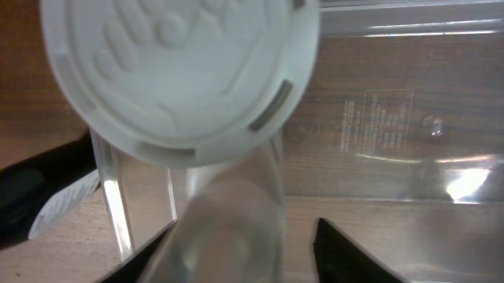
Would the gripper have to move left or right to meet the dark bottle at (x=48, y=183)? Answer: Left, that's it.
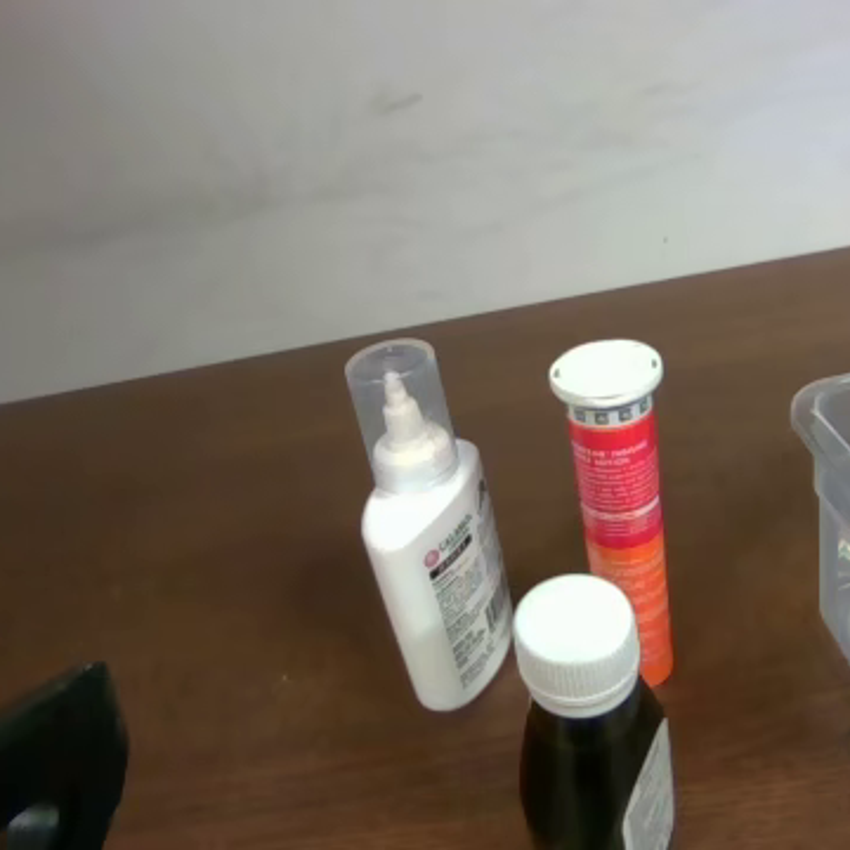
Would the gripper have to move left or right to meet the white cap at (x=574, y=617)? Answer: Right, that's it.
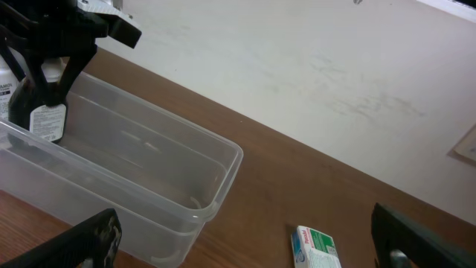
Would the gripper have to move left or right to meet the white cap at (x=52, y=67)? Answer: Left, that's it.
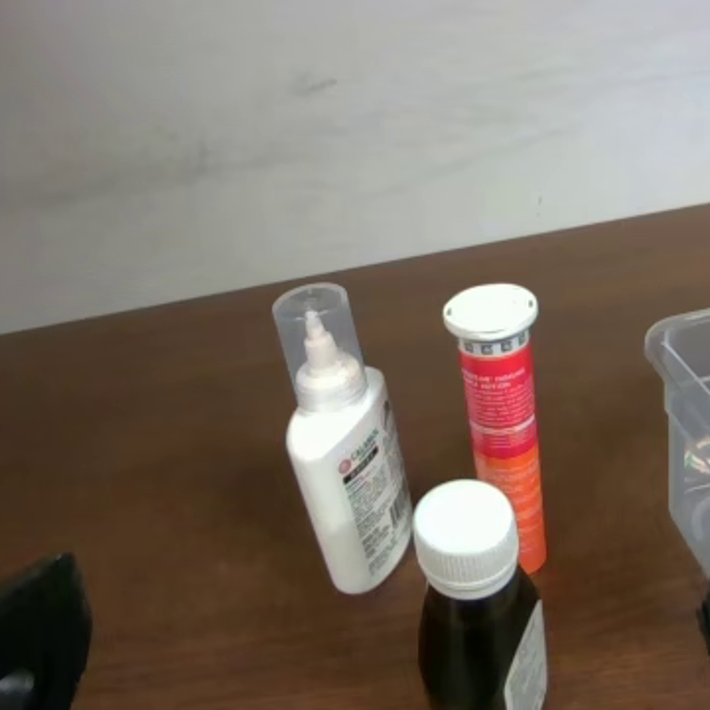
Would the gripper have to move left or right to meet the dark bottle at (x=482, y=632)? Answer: Right, that's it.
